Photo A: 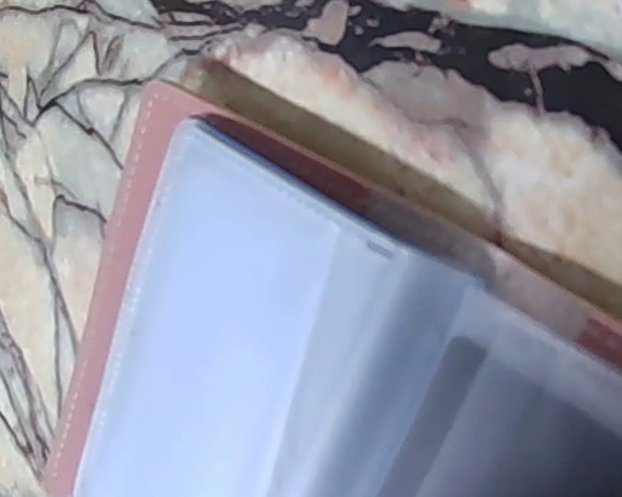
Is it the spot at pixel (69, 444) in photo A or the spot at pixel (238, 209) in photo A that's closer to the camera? The nearer one is the spot at pixel (238, 209) in photo A.
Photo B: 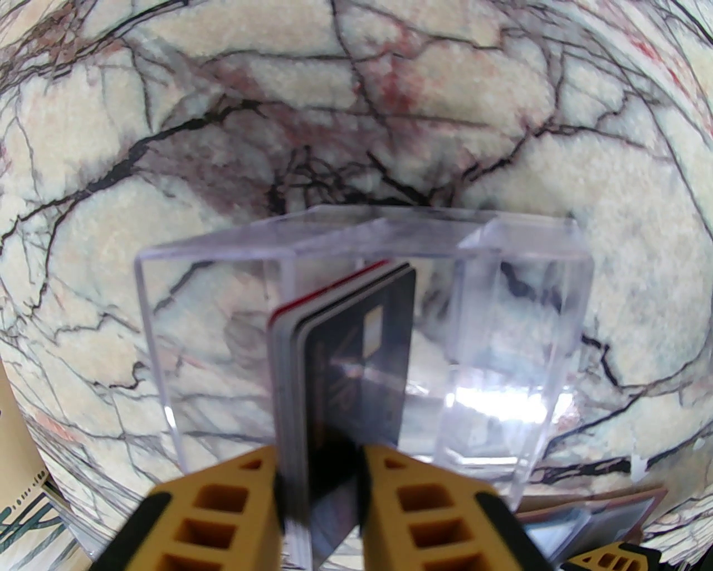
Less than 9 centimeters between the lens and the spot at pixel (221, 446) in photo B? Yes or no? no
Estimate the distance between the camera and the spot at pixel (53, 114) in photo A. About 21.0 centimeters from the camera.
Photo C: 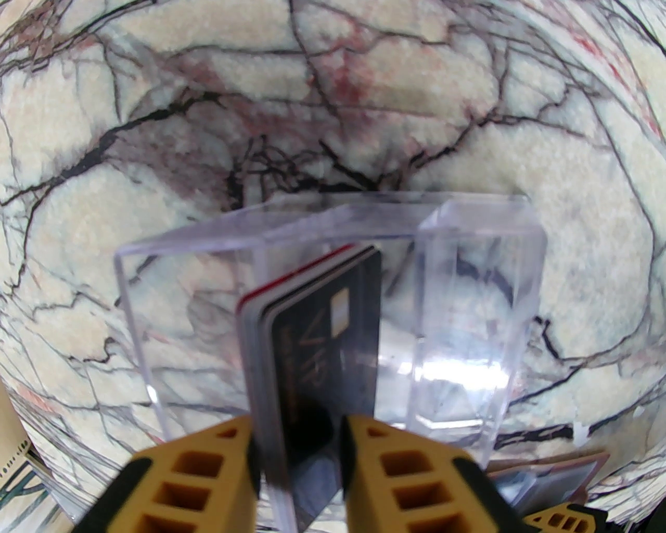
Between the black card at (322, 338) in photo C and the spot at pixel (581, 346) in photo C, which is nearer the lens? That would be the black card at (322, 338) in photo C.
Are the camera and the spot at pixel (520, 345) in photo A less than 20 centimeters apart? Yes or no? yes
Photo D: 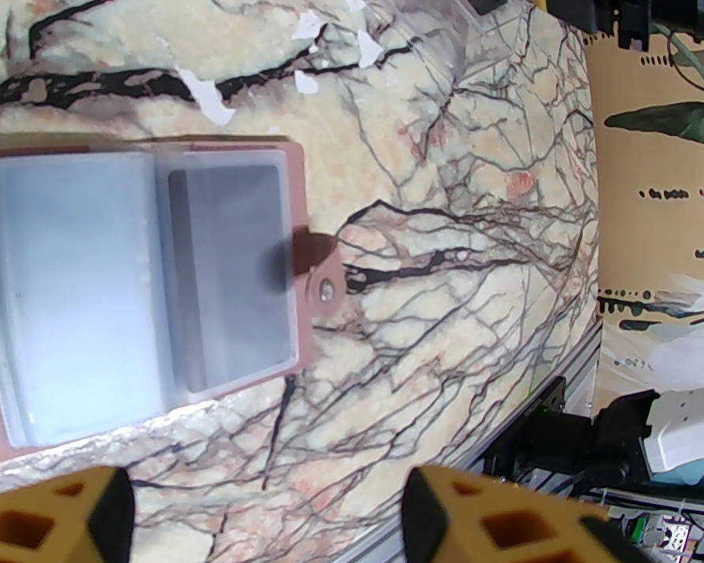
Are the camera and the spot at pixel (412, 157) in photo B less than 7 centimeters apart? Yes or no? no
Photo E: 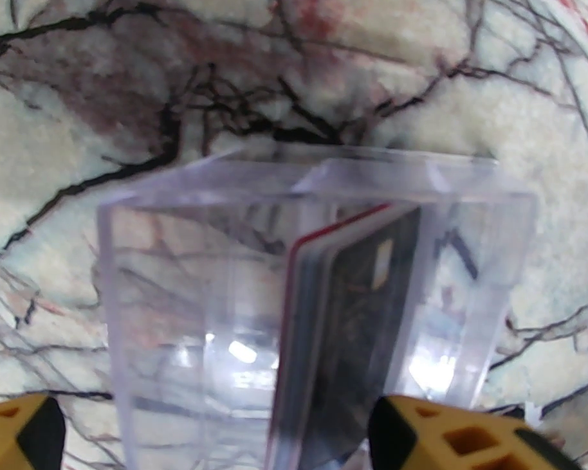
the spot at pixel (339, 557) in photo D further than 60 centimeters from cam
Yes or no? no
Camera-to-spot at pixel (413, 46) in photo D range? The depth is 30.1 centimeters.
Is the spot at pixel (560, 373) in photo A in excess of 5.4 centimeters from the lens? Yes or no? yes
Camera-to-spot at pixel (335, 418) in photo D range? Depth: 27.6 centimeters.
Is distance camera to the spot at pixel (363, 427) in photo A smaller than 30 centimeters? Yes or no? yes
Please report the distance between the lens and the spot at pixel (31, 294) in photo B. Roughly 18.7 centimeters.
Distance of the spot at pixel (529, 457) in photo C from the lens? Close to 13.3 centimeters.
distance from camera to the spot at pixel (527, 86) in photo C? I'd say 9.3 centimeters.
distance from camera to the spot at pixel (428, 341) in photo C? I'd estimate 12.8 centimeters.
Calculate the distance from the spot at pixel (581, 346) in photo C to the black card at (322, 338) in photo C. Approximately 13.1 centimeters.
